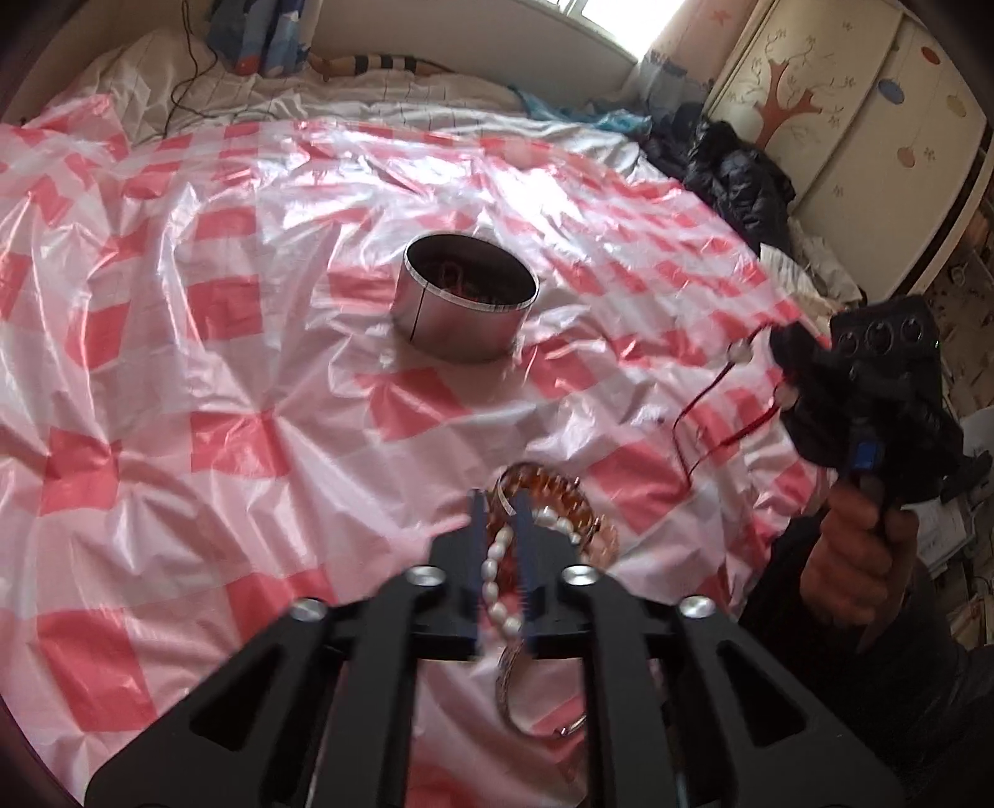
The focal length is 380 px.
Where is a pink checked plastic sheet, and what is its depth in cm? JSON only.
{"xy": [225, 439], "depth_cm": 16.8}
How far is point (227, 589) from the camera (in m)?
0.116
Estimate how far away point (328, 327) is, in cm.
23.0
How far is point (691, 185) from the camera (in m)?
0.816
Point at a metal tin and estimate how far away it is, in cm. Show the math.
Position in the image: (450, 326)
Edge pixels: (397, 283), (526, 314)
Span in the image = sqrt((526 - 397)^2 + (314 - 283)^2) = 133 px
True span: about 8.9 cm
Depth = focal length * true span / span in the image = 380 * 8.9 / 133 = 25.4 cm
